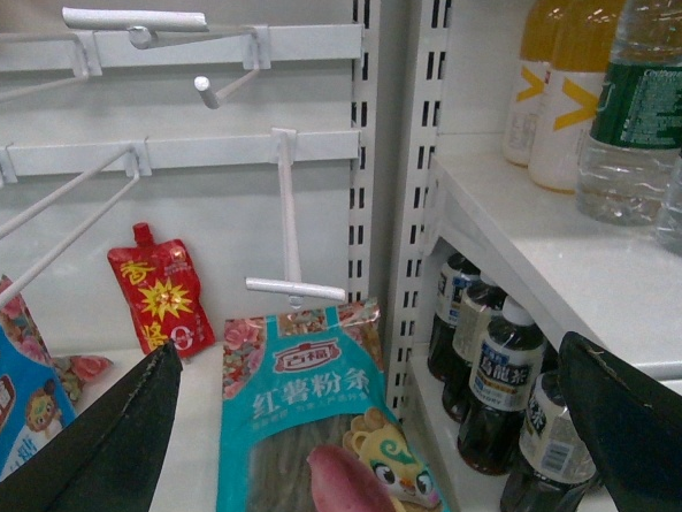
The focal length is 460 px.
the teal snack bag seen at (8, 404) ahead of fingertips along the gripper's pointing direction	5.9 inches
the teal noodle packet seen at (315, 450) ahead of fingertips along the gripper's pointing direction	7.5 inches
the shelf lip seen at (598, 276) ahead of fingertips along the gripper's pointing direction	6.9 inches
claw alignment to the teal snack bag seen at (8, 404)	left 9.0 inches, then down 7.1 inches
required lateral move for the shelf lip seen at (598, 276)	right
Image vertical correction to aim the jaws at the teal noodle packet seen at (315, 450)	down
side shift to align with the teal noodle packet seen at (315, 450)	left 0.6 inches
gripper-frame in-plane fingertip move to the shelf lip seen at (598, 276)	right 6.7 inches, then down 3.6 inches
